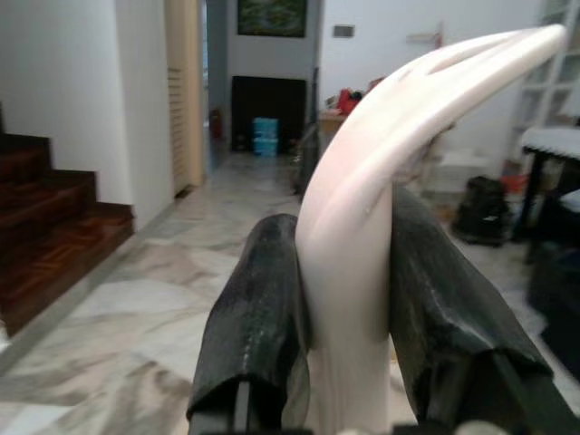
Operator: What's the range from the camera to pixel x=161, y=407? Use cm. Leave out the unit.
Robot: 100.2
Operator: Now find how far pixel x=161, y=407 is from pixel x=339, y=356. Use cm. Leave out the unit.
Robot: 111.4
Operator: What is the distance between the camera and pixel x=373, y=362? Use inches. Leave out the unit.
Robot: 3.2
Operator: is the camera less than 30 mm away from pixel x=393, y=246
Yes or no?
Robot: no
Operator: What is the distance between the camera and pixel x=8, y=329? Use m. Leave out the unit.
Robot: 1.068
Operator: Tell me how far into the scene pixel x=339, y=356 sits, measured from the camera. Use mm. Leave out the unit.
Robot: 79
